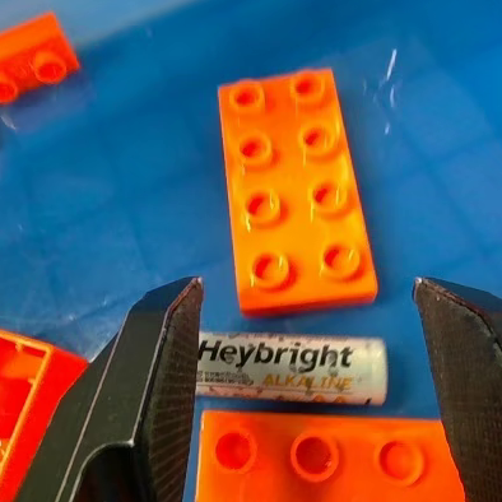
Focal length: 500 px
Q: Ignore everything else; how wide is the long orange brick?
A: 0.033m
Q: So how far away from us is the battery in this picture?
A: 0.111m
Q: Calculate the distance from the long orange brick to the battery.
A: 0.044m
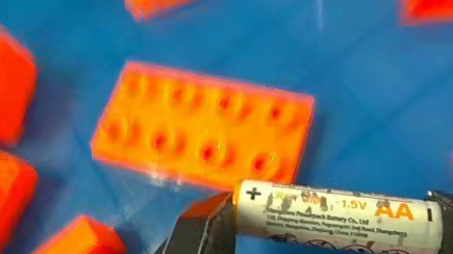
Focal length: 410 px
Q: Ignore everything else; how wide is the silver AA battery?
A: 0.014m
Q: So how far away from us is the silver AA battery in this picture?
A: 0.096m
